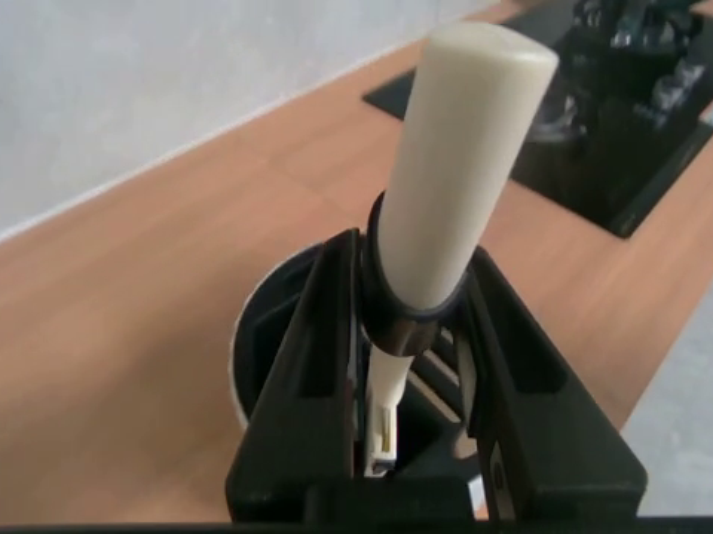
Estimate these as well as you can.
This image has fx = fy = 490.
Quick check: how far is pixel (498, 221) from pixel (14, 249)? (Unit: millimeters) 493mm.
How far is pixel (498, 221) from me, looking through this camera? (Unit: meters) 0.522m.
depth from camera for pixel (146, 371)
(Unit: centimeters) 39.5cm.
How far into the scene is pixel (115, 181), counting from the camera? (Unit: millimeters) 548mm.
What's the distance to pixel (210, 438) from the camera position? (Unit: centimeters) 35.9cm.
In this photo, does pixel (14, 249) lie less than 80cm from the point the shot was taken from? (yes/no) Yes.
